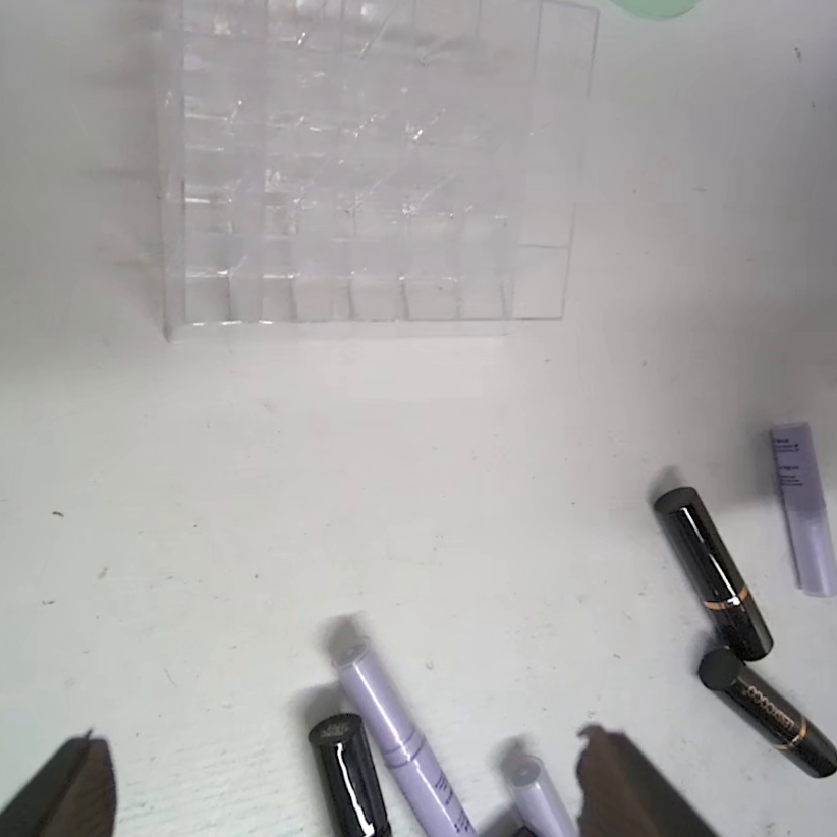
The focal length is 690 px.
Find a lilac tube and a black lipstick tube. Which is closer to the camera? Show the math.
Lilac tube: at (359, 671), depth ≈ 24.4 cm
Black lipstick tube: at (679, 509), depth ≈ 30.7 cm
Compare the depths: 24.4 < 30.7
Closer: lilac tube
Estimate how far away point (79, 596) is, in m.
0.224
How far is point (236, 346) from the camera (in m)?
0.253
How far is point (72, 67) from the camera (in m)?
0.242
